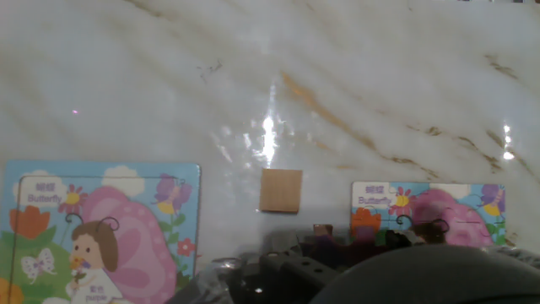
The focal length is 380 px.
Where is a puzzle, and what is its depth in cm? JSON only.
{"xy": [392, 205], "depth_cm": 29.9}
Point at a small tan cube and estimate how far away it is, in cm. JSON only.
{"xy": [280, 181], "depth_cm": 27.1}
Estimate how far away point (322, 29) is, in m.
0.31
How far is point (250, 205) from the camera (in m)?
0.30
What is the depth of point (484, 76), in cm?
31.0
